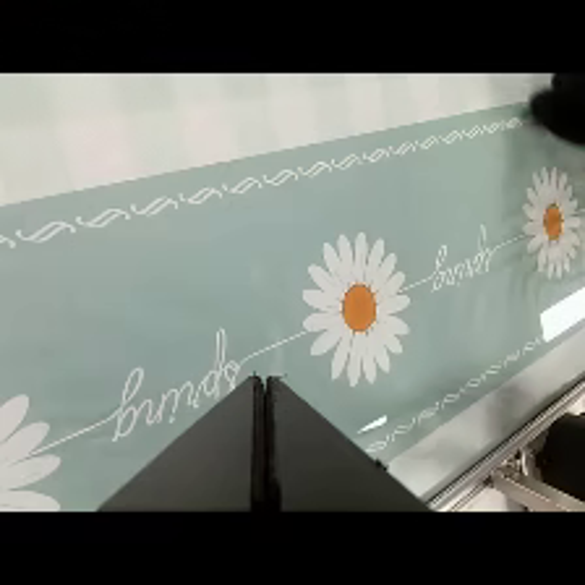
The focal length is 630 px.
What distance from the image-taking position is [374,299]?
501 mm

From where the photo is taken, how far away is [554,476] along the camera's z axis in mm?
614

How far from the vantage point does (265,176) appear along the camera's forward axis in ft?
1.440

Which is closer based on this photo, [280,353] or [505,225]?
[280,353]

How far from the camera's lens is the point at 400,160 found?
0.523 metres

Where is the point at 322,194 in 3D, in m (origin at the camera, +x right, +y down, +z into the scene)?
(0.037, -0.081, 0.470)

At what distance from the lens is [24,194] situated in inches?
13.41

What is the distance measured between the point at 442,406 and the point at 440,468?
0.054m

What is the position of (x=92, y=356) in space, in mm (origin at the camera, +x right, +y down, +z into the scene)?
(-104, 31, 362)

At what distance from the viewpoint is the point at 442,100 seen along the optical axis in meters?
0.559

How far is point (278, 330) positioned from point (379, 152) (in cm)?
17.6

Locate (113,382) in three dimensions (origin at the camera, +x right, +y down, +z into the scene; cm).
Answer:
(-9.4, 4.7, 36.9)

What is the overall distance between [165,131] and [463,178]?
301 mm

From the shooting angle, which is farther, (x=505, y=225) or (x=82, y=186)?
(x=505, y=225)

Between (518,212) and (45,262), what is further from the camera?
(518,212)

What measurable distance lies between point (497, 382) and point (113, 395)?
0.385 m

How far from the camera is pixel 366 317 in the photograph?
0.495 metres

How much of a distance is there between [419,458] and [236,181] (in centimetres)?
28.1

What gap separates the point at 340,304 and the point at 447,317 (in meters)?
0.129

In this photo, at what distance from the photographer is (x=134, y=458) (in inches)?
14.83

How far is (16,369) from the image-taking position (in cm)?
33.7
